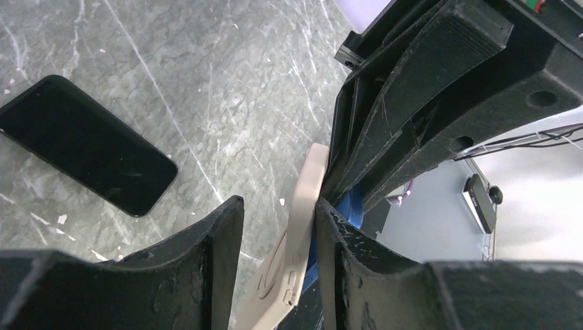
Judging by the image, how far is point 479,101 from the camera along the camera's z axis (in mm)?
111

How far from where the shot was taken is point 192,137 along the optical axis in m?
0.35

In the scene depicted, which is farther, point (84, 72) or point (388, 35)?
point (84, 72)

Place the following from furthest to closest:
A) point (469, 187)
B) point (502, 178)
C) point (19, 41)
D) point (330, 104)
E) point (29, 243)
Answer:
1. point (502, 178)
2. point (469, 187)
3. point (330, 104)
4. point (19, 41)
5. point (29, 243)

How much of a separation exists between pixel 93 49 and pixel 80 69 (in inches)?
1.10

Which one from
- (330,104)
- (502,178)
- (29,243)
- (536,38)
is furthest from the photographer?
(502,178)

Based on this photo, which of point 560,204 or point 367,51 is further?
point 560,204

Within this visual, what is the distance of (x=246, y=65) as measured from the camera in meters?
0.43

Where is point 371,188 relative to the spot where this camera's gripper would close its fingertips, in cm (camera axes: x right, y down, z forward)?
(4.7, -0.7, 0.3)

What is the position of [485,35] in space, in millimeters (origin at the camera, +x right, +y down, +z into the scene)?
(60, -40, 90)

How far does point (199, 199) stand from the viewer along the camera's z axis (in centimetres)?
34.1

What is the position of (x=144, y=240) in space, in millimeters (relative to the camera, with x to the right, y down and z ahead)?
(-148, 74, 297)

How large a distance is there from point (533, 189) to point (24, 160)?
4.294ft

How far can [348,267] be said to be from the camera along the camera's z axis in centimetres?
6.5

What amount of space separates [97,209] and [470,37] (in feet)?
1.03

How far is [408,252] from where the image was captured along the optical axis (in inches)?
22.17

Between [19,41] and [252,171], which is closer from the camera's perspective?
[19,41]

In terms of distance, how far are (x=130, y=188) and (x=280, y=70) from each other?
0.28 metres

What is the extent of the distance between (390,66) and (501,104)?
0.160 feet

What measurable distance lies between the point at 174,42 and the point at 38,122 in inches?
6.89

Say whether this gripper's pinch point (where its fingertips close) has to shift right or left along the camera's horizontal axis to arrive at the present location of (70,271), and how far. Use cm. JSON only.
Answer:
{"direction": "left", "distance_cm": 2.1}

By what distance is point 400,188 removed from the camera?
579 millimetres

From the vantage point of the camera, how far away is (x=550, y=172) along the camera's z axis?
927 mm

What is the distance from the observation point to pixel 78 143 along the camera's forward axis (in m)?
0.28

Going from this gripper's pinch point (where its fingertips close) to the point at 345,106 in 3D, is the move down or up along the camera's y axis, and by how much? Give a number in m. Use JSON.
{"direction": "up", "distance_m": 0.053}

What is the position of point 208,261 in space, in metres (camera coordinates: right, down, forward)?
(-0.023, 0.026, 0.082)

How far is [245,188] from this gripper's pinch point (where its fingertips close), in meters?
0.24
